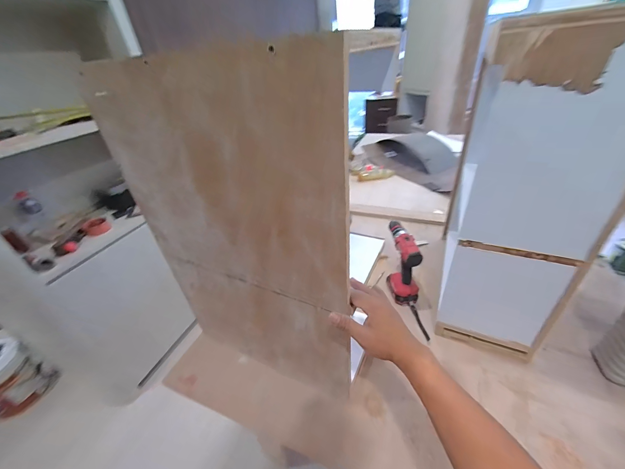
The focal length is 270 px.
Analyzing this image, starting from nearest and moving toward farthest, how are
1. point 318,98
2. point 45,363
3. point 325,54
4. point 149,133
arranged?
point 325,54
point 318,98
point 149,133
point 45,363

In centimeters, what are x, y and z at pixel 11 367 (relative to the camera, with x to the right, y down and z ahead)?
(-170.0, 74.9, 151.5)

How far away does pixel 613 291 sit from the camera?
0.857 metres

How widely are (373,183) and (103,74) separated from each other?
4.036 feet

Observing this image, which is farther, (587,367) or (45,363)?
(45,363)

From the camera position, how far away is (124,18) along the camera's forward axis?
1.146 m

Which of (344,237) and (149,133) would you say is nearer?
(344,237)

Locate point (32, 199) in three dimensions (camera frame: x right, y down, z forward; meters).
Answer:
(-1.324, -0.167, 1.266)

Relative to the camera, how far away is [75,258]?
1232mm

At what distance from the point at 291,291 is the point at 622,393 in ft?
2.585

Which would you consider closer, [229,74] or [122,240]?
[229,74]

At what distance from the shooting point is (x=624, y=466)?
0.515 meters

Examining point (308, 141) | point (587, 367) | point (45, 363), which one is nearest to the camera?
point (308, 141)

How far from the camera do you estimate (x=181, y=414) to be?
1.534 metres

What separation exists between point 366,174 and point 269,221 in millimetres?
1368

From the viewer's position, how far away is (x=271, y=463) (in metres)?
1.123

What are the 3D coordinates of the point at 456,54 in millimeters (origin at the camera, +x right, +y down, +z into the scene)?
(1203, -1509, 2238)

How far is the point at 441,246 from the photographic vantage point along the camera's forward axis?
108.1 cm

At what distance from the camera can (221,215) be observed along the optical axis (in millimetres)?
466

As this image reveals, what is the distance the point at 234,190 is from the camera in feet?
1.376

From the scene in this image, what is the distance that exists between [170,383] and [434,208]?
4.016 ft

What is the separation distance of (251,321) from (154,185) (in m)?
0.376

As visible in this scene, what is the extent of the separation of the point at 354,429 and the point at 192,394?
0.429 m
